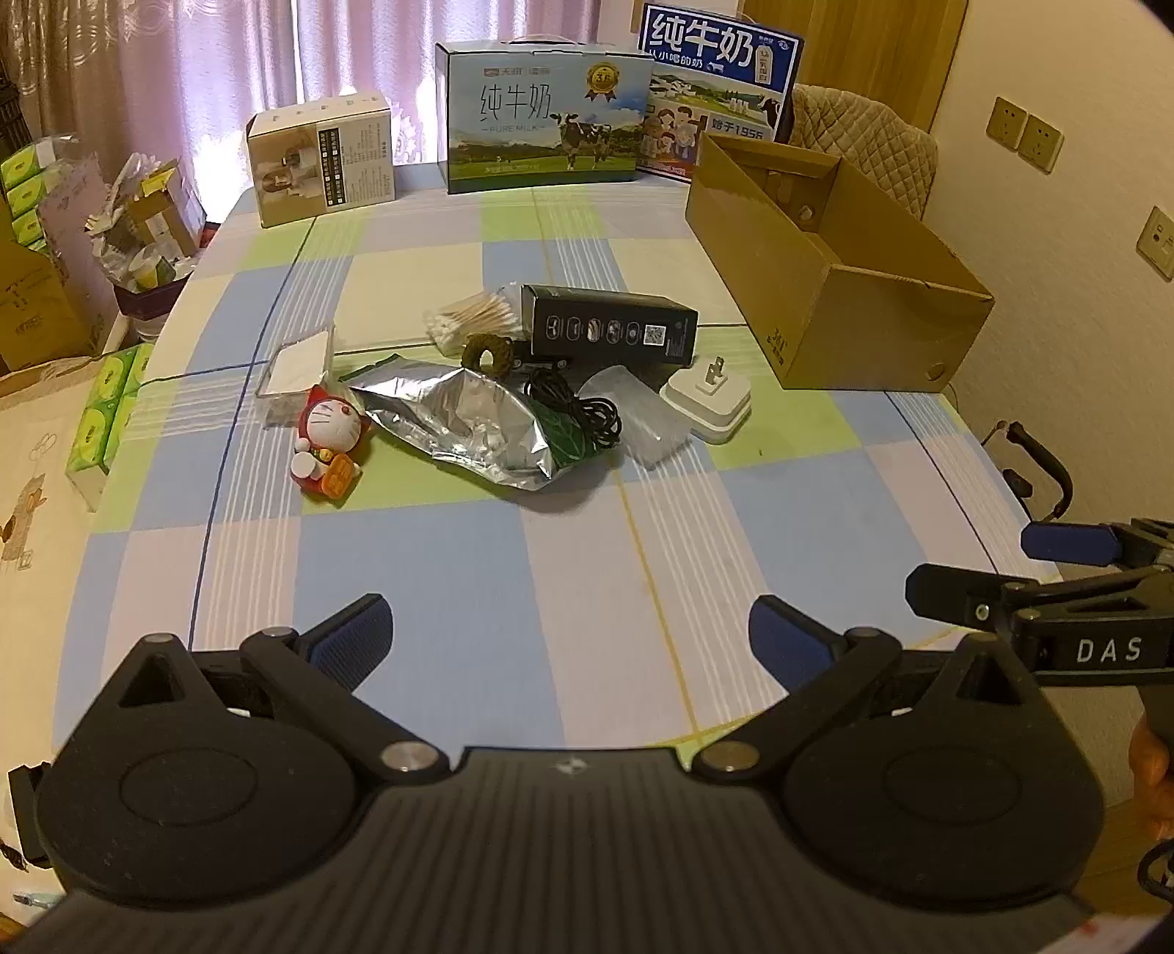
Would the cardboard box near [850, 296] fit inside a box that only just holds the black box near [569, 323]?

no

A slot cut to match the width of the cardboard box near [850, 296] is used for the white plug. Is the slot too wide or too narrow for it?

too wide

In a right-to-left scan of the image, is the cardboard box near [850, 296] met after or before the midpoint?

before

